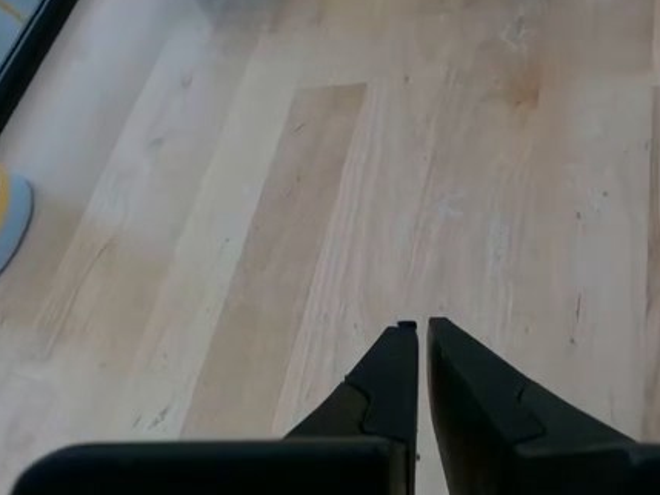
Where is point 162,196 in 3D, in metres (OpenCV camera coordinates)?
(-0.102, -0.031, 0.312)

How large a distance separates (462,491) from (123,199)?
0.30 m

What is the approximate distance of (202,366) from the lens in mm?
244

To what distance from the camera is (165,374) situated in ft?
0.83

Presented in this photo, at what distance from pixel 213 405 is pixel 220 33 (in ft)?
0.85

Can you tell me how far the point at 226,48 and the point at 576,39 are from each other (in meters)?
0.23

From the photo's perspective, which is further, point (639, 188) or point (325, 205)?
point (325, 205)

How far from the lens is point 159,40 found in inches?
15.52

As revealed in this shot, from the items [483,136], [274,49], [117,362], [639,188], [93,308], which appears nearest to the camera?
[639,188]

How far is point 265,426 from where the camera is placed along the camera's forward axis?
21.4 cm

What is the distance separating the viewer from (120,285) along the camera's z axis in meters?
0.29

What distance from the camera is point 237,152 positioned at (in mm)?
298

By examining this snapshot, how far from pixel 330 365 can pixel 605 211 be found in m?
0.13

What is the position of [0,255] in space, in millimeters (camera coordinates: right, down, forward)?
(-220, 6, 349)

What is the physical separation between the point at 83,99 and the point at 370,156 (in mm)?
276

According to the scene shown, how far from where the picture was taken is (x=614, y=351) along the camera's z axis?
164 millimetres

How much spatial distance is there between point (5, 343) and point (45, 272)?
4.8 centimetres

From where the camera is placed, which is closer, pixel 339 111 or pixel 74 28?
pixel 339 111

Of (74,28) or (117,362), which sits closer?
(117,362)

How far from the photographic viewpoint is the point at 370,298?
0.22 metres

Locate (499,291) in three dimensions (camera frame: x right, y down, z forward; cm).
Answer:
(6.7, 1.7, 19.2)

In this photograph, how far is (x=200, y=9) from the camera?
1.272 feet

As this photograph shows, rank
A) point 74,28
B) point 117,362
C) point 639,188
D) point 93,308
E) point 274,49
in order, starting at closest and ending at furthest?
point 639,188, point 117,362, point 93,308, point 274,49, point 74,28
